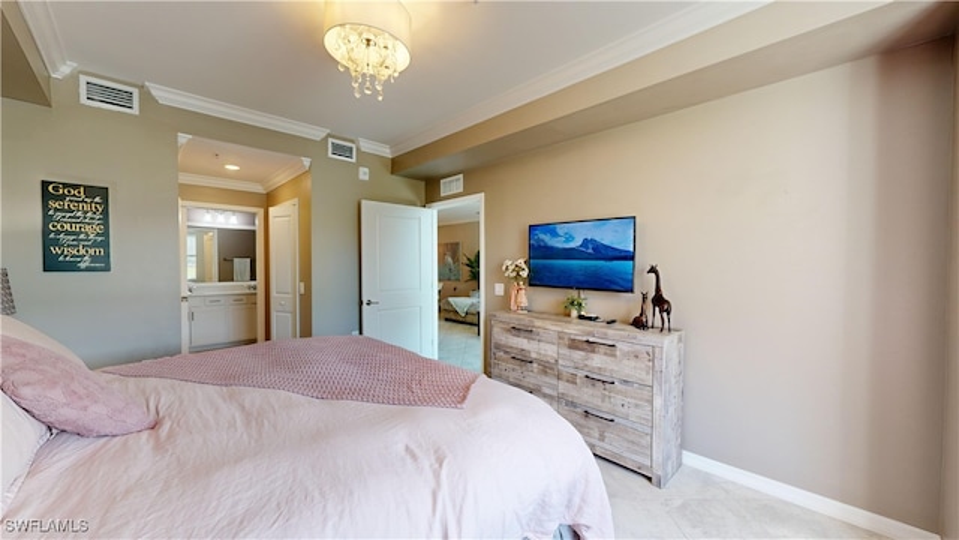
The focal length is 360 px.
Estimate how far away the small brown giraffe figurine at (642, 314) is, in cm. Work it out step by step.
Opposite edges: (642, 291), (643, 330)
True span ~ 25.8 cm
Apparent span = sqrt((643 - 642)**2 + (330 - 291)**2) = 39 px
Distance = focal length * true span / apparent span = 360 * 25.8 / 39 = 238.2 cm
